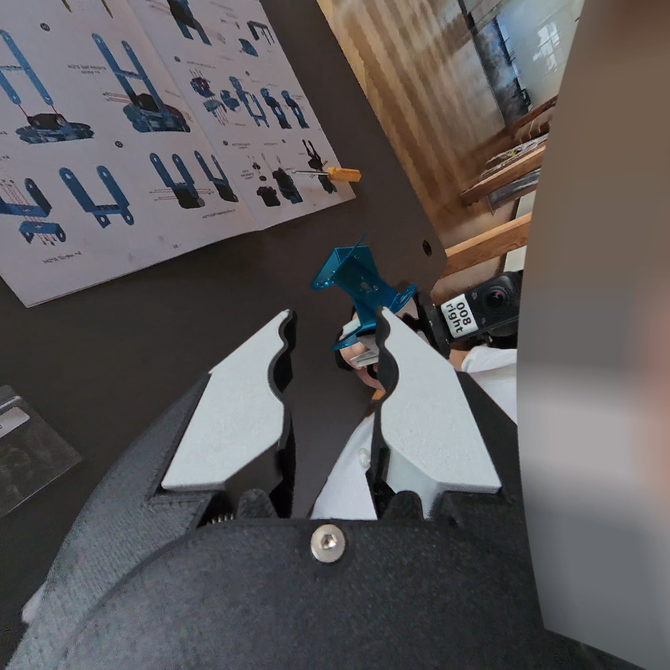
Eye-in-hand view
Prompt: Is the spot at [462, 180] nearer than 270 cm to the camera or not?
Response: nope

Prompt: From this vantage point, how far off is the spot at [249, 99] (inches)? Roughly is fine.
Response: 14 in

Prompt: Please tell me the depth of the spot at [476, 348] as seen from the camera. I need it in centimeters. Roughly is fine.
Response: 42 cm

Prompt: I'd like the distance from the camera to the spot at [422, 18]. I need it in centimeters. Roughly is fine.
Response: 468 cm

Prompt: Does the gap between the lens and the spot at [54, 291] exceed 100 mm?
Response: yep

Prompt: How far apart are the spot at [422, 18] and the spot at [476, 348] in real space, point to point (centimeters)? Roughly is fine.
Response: 666 cm

